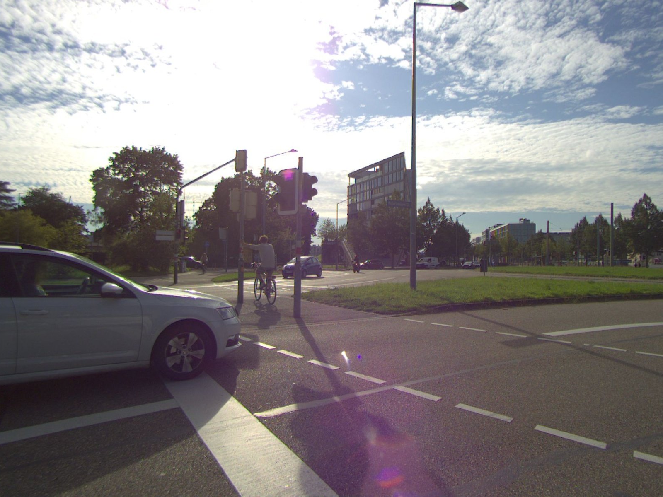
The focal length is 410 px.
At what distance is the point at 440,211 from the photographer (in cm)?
7638

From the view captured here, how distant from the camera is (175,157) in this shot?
7073 cm

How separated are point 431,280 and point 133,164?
63.1m

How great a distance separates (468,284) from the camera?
1396 centimetres

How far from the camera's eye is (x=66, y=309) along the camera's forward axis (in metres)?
3.93

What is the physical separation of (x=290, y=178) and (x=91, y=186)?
69.5 meters

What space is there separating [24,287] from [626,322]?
1020cm

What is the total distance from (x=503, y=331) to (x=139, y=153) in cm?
7372

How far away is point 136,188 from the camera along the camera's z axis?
6523cm

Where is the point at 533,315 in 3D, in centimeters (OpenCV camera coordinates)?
(451, 144, 920)

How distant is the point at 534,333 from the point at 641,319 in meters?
3.60

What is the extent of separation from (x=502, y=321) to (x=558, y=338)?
1553mm

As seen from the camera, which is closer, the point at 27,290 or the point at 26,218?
the point at 27,290

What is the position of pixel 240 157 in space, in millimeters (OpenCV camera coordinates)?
(-4204, -4045, 18749)

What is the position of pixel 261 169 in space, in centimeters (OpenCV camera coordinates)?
(-1168, -1263, 6784)

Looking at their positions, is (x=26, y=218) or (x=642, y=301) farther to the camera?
(x=26, y=218)

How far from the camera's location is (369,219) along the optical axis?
236 feet

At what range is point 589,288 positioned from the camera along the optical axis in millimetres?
13783

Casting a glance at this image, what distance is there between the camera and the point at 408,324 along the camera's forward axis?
8.21 meters

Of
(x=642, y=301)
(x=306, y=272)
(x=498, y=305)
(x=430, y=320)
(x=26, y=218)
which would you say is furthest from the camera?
(x=26, y=218)

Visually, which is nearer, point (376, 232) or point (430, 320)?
point (430, 320)

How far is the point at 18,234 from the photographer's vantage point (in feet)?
211

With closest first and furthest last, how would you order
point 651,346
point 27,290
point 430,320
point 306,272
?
1. point 27,290
2. point 651,346
3. point 430,320
4. point 306,272
